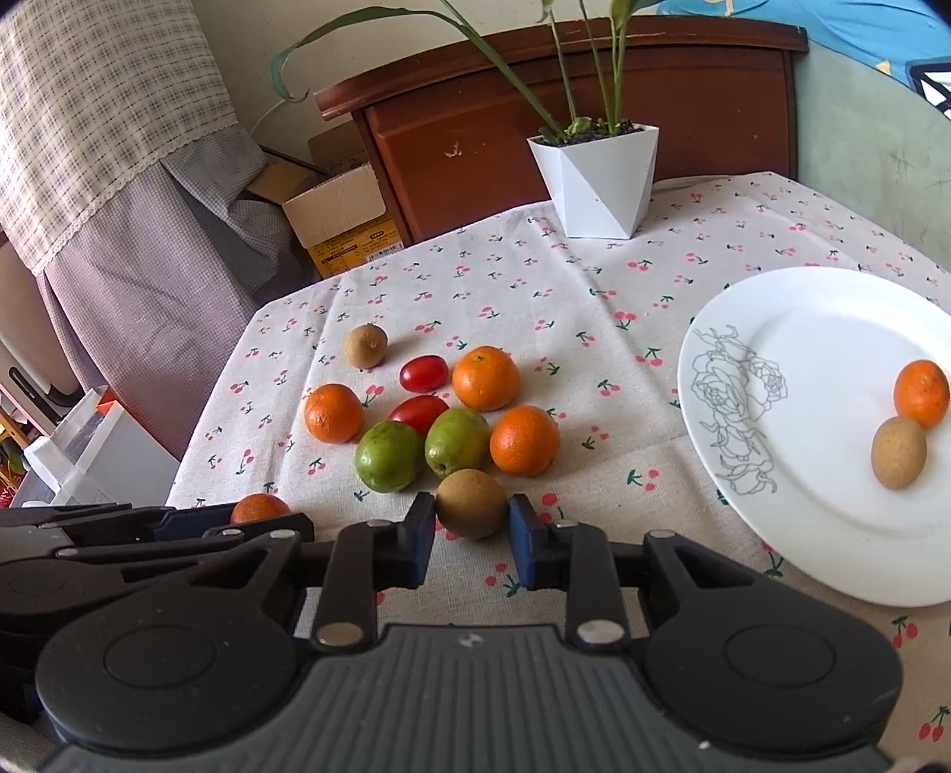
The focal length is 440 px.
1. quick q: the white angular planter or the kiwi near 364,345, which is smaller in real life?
the kiwi
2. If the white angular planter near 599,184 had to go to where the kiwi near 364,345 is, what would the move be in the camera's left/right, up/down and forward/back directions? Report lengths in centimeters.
left: 15.8 centimeters, down: 12.4 centimeters, back: 2.3 centimeters
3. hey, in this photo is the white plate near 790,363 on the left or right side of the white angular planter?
right
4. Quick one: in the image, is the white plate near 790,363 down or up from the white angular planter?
down
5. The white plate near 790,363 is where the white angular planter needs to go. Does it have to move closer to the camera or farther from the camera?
closer
